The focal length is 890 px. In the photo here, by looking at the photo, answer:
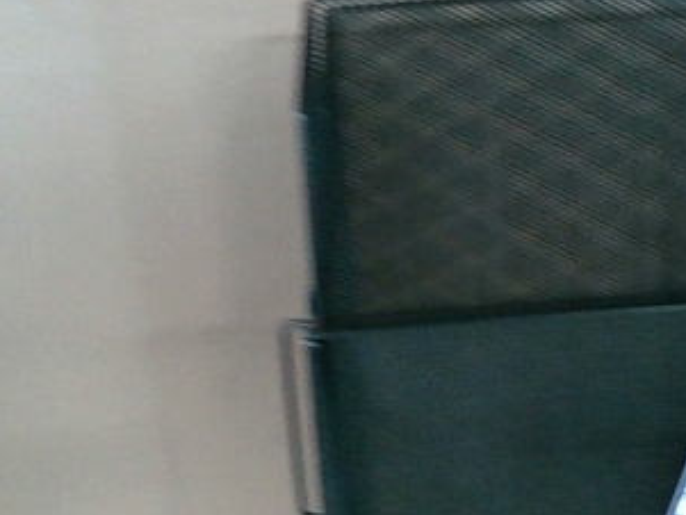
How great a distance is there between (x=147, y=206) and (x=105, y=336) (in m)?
0.08

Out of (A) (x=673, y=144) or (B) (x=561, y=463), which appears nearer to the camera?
(A) (x=673, y=144)

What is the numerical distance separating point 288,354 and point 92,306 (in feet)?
0.38

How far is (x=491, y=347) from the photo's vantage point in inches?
19.64

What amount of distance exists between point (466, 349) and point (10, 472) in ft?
0.91

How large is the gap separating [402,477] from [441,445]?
3.0cm

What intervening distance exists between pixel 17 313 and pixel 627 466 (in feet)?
1.19

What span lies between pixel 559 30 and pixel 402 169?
4.42 inches

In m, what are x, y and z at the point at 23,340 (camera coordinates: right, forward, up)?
(-0.182, 0.517, -0.048)

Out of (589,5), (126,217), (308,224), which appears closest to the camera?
(308,224)

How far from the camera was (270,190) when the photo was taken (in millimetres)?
493

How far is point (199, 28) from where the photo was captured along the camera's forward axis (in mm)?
478

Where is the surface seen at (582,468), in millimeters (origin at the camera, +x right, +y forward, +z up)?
(140, 507, -124)

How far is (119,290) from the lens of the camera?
20.01 inches

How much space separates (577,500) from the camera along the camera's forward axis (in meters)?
0.51

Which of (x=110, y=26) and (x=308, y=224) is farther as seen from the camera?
(x=110, y=26)

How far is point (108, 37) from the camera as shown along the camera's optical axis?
481 millimetres

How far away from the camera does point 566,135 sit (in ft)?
1.56

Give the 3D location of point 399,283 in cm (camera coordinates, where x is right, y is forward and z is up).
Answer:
(3.2, 49.6, -1.5)

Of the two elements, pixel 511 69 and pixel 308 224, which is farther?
pixel 511 69

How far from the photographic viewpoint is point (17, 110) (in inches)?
19.34

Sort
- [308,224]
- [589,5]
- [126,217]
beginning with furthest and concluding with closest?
[126,217], [589,5], [308,224]

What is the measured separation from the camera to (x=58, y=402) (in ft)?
1.72
